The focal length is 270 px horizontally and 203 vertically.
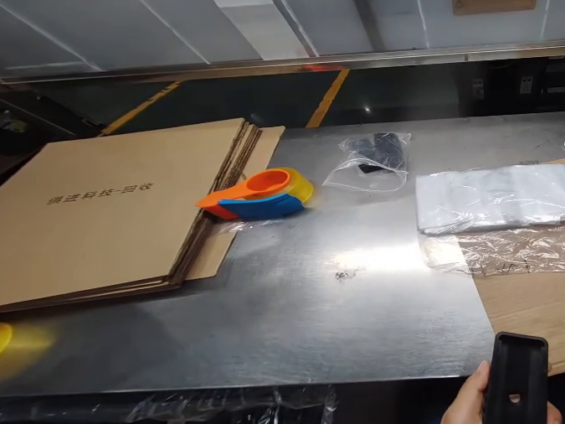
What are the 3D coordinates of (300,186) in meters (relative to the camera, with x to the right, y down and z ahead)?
(0.025, -0.069, 0.627)

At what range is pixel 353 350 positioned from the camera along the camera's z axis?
1.240 ft

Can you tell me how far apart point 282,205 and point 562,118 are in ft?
2.19

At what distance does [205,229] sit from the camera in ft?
2.20

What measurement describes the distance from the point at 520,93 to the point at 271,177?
783 mm

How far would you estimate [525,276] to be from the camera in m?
0.28

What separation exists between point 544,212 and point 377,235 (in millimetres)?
298

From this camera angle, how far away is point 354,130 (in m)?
0.72

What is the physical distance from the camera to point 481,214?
1.173 feet

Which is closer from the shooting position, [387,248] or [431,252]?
[431,252]

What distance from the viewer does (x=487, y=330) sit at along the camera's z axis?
0.28 m

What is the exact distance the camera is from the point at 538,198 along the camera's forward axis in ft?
1.02

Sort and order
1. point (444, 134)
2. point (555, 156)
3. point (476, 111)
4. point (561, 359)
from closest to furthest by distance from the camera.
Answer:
point (561, 359) < point (555, 156) < point (444, 134) < point (476, 111)

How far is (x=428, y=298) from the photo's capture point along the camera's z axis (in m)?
0.36

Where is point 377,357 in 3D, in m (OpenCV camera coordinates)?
(0.099, 0.255, 0.354)

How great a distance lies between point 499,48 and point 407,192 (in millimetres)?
409

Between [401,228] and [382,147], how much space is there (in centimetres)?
22.4

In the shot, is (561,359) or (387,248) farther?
(387,248)

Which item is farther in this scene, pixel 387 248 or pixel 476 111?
pixel 476 111

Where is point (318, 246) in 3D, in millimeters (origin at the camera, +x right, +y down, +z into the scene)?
(48, 80, 530)

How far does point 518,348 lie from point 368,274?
0.27 meters

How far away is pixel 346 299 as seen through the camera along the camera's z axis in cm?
42.9

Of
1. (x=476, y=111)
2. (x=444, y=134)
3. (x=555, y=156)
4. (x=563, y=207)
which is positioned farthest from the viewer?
(x=476, y=111)
